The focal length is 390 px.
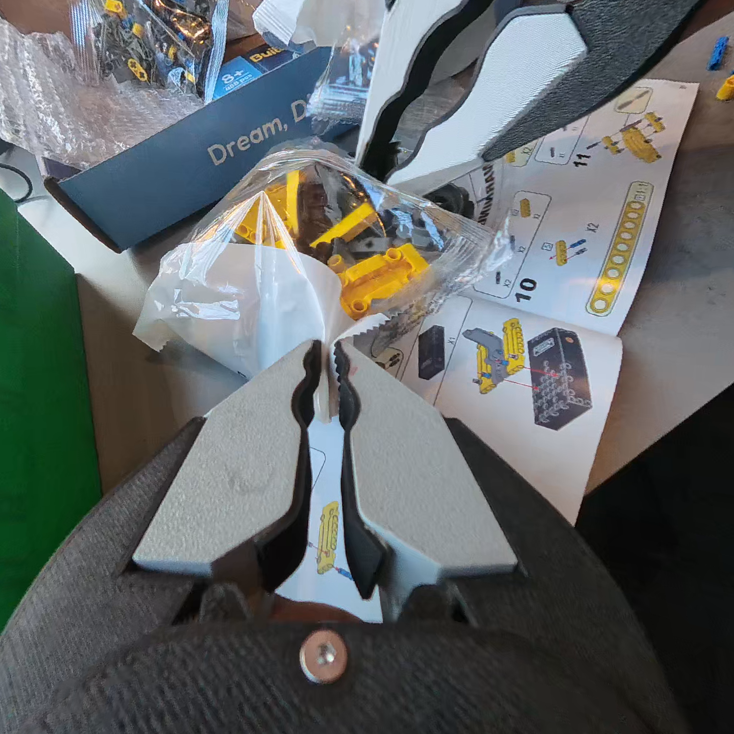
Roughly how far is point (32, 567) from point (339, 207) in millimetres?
187

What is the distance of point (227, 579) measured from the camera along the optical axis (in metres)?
0.061

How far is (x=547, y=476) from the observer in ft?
0.538

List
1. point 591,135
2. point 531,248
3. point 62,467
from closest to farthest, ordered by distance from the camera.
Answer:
point 62,467, point 531,248, point 591,135

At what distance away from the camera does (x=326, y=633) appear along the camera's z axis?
2.00 inches

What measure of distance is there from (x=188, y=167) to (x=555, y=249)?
21.1cm

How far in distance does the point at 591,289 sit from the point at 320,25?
195 millimetres

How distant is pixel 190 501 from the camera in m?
0.071

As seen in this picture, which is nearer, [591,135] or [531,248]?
[531,248]

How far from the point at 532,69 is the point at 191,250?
14.2 centimetres

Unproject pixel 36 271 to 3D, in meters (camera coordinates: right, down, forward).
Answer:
(-0.187, -0.054, 0.207)

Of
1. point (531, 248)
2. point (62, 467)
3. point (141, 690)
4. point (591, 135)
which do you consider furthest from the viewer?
point (591, 135)

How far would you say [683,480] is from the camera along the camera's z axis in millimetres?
282

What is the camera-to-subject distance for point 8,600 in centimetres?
11.4

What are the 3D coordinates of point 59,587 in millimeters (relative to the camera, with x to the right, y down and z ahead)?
(-48, 34, 55)

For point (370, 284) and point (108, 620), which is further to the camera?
point (370, 284)

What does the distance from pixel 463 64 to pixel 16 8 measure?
0.370 m

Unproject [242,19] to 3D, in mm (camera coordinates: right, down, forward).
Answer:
(-107, -292, 334)

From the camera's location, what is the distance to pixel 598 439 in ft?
0.537

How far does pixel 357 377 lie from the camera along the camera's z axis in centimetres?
11.0

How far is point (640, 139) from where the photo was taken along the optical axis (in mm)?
245

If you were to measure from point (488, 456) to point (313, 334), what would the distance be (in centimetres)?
8.3
